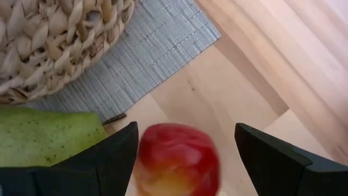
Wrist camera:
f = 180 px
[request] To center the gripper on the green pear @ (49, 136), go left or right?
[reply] left
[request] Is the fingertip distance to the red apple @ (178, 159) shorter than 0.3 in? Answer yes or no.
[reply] no
